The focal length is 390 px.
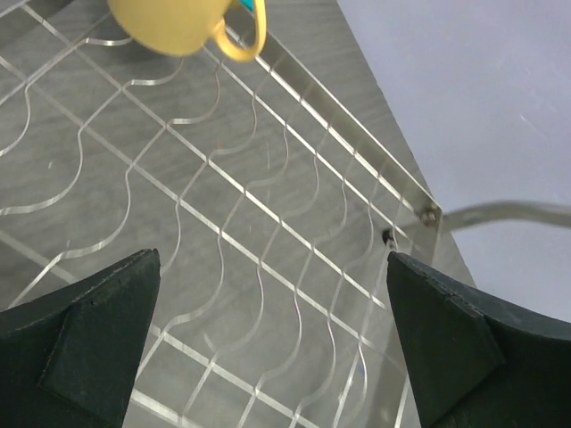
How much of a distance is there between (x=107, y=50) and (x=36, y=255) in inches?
7.05

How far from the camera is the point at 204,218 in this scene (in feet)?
1.08

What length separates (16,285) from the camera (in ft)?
0.79

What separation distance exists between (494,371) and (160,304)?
0.837ft

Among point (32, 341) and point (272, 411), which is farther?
point (272, 411)

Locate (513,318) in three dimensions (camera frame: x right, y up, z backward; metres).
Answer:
(0.049, -0.023, -0.083)

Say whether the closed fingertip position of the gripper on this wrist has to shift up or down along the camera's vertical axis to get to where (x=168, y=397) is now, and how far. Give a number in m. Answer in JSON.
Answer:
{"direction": "down", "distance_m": 0.114}

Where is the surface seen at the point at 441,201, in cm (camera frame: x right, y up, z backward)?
(22.7, 1.9, -56.5)

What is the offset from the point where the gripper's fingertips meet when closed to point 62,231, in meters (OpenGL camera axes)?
(-0.150, 0.007, -0.115)

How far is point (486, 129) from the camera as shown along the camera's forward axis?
499mm

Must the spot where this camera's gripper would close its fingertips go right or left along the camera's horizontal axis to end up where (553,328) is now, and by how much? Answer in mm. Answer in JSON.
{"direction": "right", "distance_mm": 59}

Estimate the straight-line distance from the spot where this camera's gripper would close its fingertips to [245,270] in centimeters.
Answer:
19.6

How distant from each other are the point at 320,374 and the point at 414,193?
8.24 inches

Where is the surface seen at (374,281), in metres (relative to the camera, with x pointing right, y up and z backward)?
(0.099, -0.075, -0.431)

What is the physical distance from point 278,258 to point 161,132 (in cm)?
15.4

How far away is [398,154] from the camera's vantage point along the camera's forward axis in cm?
52.8

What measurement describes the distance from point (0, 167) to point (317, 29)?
396 millimetres

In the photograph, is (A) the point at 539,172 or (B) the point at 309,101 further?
(A) the point at 539,172

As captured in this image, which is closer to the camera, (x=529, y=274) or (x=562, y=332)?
(x=562, y=332)

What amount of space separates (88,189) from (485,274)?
1.711 feet

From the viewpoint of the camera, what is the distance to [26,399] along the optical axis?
7.0 centimetres

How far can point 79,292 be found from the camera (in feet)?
0.32

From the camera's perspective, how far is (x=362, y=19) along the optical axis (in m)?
0.56

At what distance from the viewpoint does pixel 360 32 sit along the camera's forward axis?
0.57m

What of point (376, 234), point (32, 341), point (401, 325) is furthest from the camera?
point (376, 234)

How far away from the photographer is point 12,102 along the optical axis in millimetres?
266

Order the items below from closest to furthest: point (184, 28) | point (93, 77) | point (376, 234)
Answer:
1. point (184, 28)
2. point (93, 77)
3. point (376, 234)
